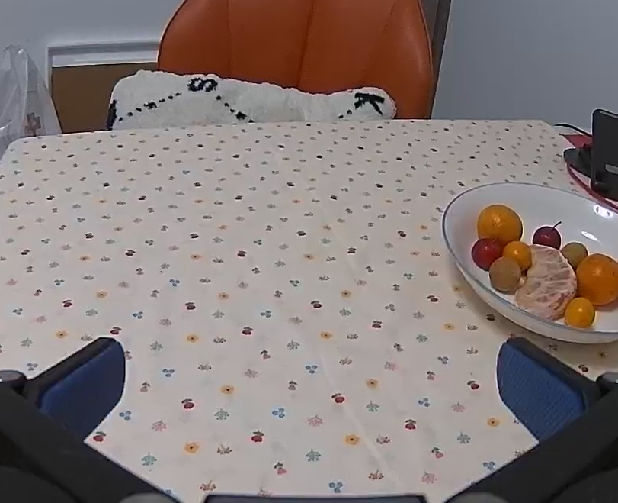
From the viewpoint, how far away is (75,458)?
7.1cm

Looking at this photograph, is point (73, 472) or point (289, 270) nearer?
point (73, 472)

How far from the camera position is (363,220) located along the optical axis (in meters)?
0.497

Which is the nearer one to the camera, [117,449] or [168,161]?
[117,449]

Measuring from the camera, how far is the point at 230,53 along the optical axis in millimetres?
951

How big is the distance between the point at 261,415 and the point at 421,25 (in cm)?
74.2

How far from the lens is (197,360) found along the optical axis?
0.348 m

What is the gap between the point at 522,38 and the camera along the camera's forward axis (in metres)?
1.483

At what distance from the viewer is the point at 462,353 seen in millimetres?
371

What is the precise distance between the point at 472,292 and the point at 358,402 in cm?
14.8

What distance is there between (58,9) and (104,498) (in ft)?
6.043

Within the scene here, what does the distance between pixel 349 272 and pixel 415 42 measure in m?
0.563

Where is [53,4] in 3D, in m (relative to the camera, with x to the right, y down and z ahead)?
(-0.808, -0.758, 1.533)

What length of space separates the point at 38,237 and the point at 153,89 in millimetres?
519

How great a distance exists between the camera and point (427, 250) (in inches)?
18.43

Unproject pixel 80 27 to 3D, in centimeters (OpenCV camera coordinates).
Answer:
(-73.1, -70.0, 160.0)

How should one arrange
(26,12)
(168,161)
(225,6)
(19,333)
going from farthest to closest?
(26,12) → (225,6) → (168,161) → (19,333)

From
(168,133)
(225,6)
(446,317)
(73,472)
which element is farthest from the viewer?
(225,6)

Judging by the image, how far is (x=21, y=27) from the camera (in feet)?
5.057

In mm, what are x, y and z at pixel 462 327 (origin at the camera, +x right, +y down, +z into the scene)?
(109, 55, 394)

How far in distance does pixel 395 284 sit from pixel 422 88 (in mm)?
522

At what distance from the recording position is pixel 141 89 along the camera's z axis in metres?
0.888

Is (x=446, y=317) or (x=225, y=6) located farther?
(x=225, y=6)
